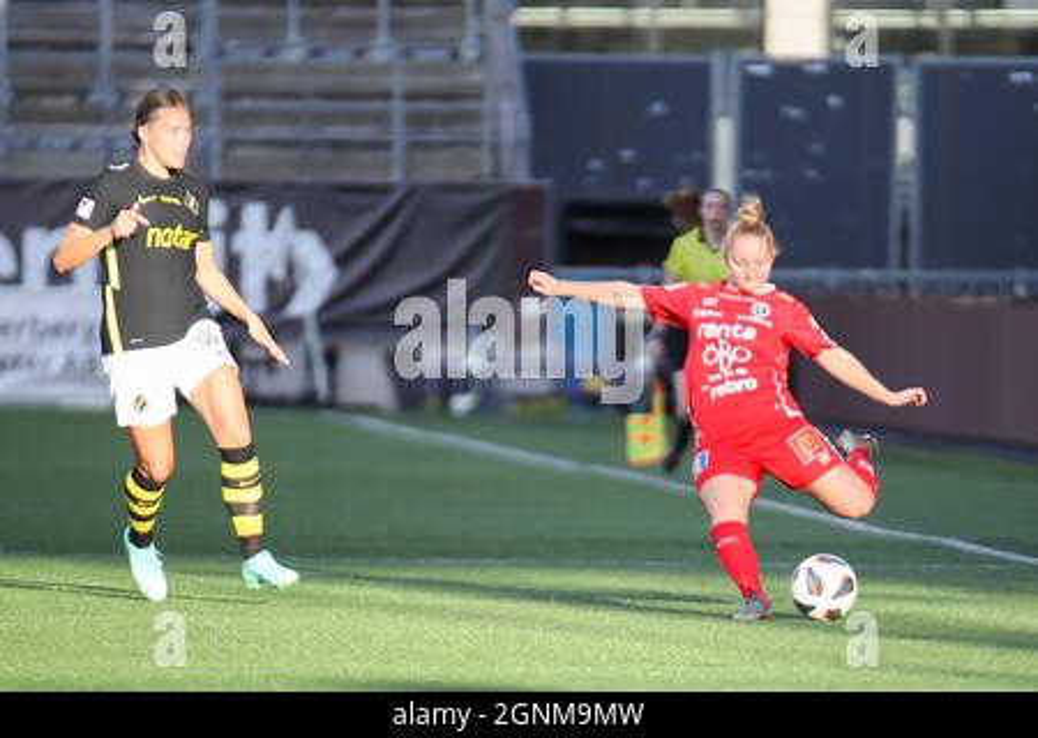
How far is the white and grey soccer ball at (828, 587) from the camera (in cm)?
1193.0
